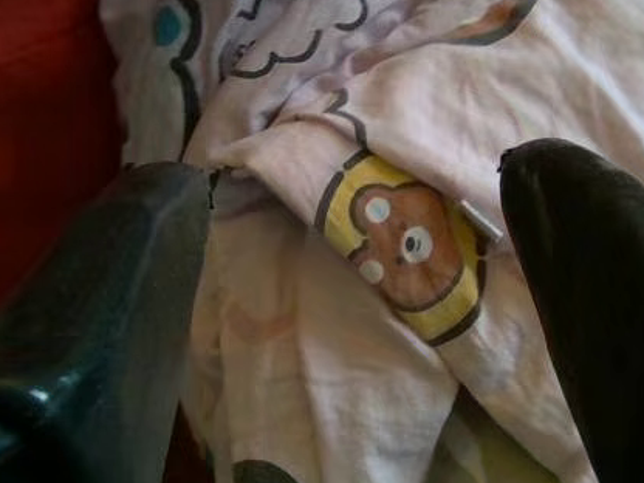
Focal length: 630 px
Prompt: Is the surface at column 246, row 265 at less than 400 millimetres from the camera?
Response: Yes

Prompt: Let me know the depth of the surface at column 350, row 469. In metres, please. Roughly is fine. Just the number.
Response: 0.24

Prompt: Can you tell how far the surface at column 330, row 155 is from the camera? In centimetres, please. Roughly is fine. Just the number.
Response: 25

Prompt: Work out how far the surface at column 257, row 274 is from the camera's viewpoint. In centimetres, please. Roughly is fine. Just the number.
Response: 27

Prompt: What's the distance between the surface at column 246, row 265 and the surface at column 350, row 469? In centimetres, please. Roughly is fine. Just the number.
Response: 10

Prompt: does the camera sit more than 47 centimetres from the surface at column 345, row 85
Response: No

